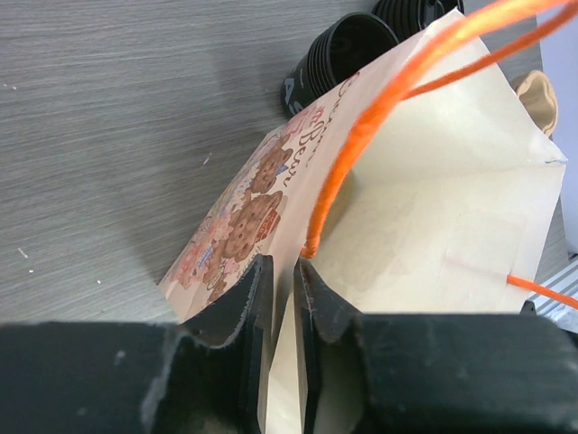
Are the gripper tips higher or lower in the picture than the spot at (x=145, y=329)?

higher

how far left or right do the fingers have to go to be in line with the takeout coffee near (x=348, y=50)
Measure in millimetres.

right 66 mm

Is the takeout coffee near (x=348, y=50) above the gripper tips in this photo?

yes

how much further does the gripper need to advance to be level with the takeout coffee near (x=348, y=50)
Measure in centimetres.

~28.7 cm

